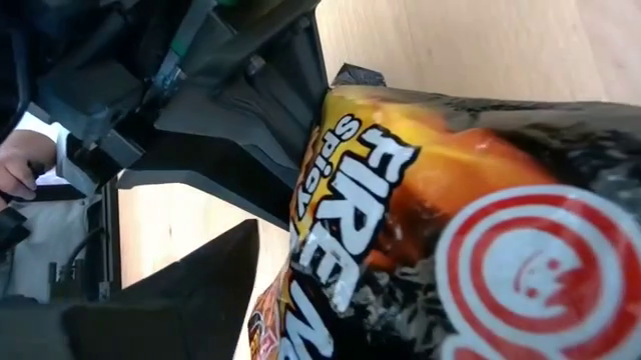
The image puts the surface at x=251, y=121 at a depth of 87 mm.
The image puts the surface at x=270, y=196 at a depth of 121 mm.
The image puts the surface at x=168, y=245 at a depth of 222 mm.
